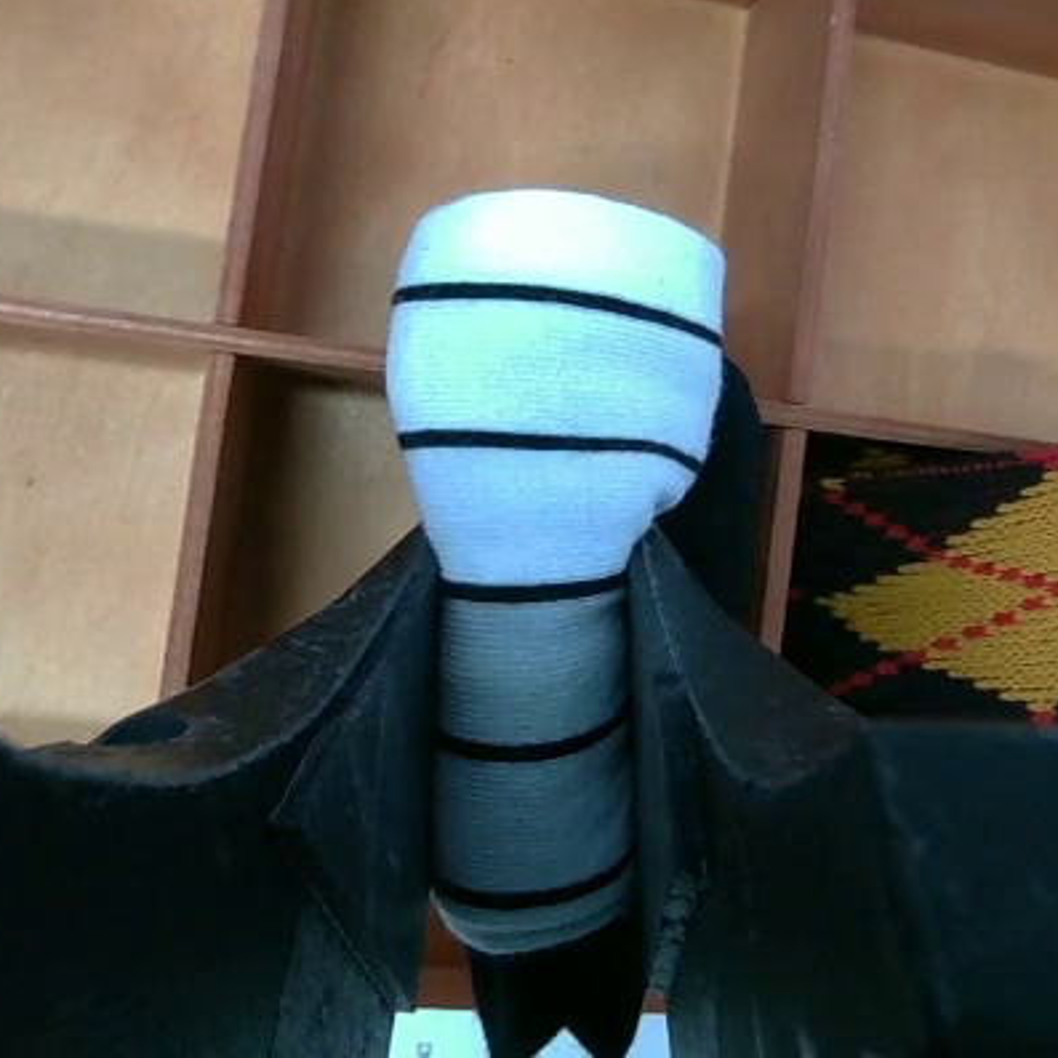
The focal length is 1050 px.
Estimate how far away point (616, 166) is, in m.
0.210
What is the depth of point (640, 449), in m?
0.119
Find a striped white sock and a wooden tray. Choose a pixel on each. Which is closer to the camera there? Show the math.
Striped white sock: at (552, 371), depth ≈ 11.5 cm
Wooden tray: at (97, 78), depth ≈ 19.0 cm
Compare the depths: 11.5 < 19.0
Closer: striped white sock
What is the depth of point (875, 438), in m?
0.171
